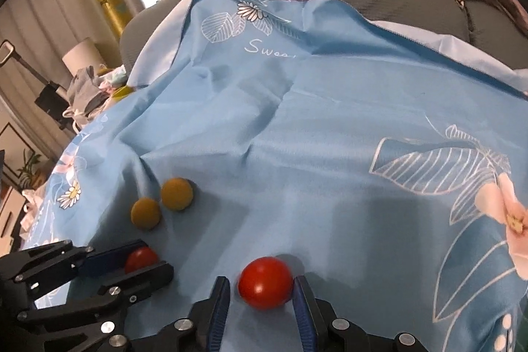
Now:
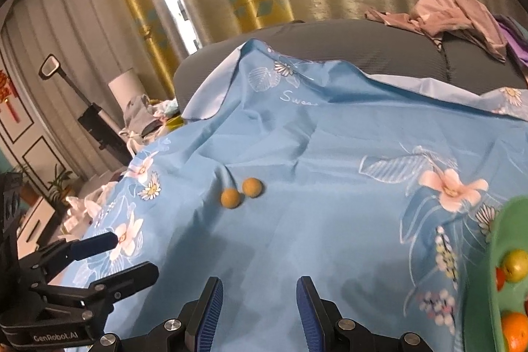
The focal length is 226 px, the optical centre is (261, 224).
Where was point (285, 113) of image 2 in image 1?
[248, 67]
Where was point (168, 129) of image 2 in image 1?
[113, 102]
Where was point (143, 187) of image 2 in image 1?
[68, 187]
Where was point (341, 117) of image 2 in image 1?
[330, 72]
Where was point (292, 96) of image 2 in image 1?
[261, 47]
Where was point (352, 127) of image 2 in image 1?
[349, 85]
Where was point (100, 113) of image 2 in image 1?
[58, 90]
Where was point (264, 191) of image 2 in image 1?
[195, 201]
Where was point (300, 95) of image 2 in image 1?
[273, 45]
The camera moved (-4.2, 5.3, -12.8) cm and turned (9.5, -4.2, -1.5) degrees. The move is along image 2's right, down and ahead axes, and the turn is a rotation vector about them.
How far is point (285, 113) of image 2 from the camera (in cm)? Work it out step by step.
In image 1: (248, 67)
Lens distortion: too large to triangulate
Depth ~ 43.1 cm
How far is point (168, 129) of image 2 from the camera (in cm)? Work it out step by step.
In image 1: (113, 102)
Lens distortion: too large to triangulate
Depth ~ 64.7 cm
